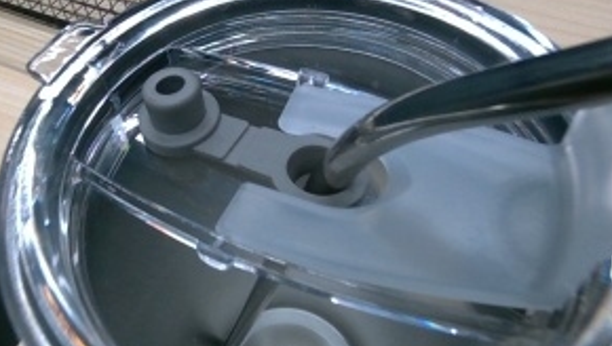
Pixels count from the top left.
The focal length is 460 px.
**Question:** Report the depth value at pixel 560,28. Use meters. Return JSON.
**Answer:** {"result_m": 0.352}

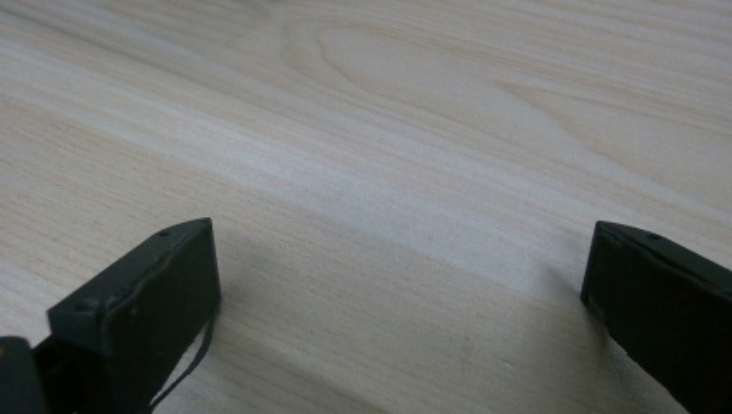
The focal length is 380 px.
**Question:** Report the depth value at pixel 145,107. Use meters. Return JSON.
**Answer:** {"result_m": 0.127}

